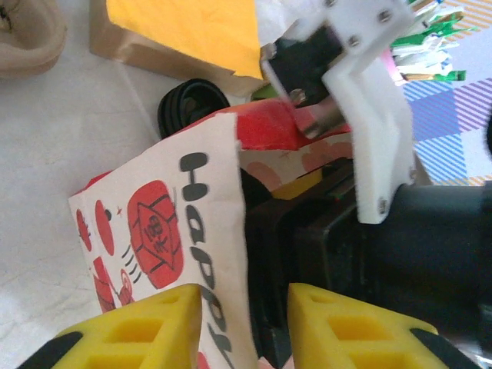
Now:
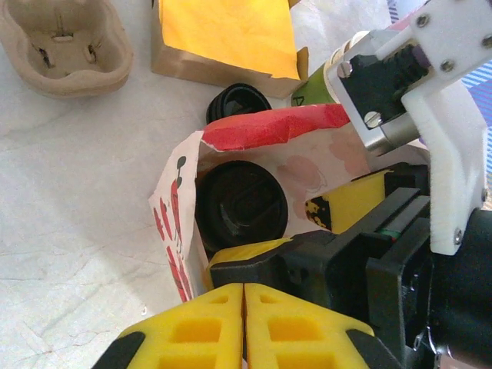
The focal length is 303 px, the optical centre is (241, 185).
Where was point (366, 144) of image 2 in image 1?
moved
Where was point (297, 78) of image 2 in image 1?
[260, 77]
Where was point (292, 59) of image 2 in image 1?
[255, 55]
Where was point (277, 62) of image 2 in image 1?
[239, 57]
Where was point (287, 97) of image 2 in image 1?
[246, 96]
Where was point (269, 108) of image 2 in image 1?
[228, 106]
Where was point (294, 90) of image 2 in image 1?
[255, 90]
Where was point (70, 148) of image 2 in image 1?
out of view
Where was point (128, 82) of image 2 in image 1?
[58, 63]
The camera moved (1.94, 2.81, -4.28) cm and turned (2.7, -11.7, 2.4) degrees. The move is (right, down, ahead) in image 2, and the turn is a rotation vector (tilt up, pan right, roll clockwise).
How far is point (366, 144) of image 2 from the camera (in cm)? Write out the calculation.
Same point in image 1: it moved, so can't triangulate
Depth ≈ 11.3 cm
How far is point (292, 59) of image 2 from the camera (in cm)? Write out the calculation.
Same point in image 1: (255, 55)
Lens distortion: small
Without the rotation = (255, 55) rotated by (-2.7, 11.7, -2.4) degrees = (312, 66)
Shift in x = 312 − 292 = 20 px
Pixels from centre = 312 − 241 = 71 px
Depth = (focal length × move right − pixels from centre × move ahead) / shift = (303 × 1.94 − 71 × (-4.28)) / 20 = (587.82 − (-303.88)) / 20 = 891.7 / 20 = 44.6 cm
